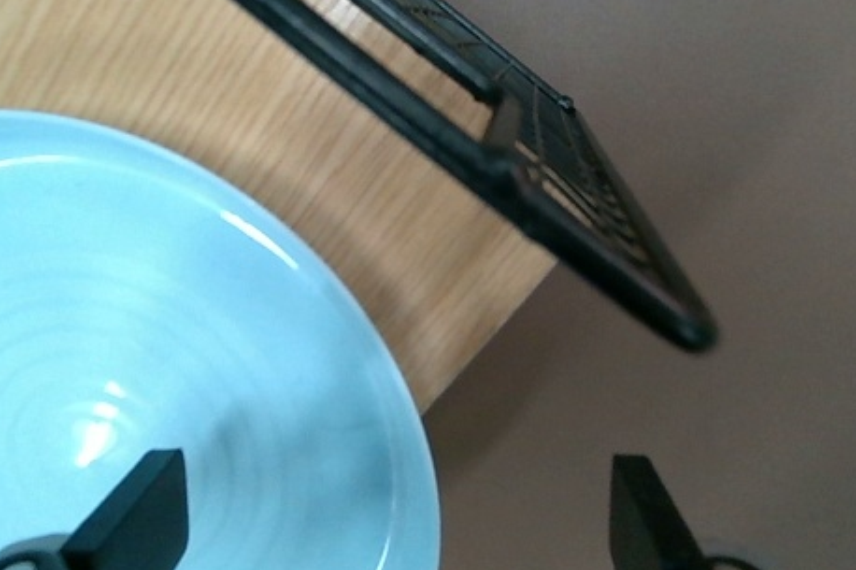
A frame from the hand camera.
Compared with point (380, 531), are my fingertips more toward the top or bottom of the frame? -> Top.
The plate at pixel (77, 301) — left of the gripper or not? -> Yes.
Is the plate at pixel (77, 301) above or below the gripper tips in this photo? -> Above.
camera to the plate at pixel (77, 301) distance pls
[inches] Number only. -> 6.9
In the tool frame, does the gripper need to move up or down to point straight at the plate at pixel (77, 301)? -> up
